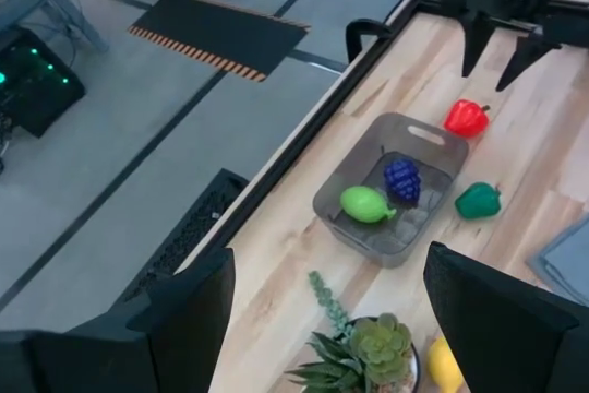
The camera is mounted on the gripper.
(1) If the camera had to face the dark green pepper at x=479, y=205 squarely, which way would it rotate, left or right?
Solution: Right.
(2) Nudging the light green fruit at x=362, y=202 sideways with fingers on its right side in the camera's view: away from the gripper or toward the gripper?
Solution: Toward the gripper.
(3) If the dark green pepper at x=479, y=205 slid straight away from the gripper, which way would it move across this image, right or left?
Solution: Right.
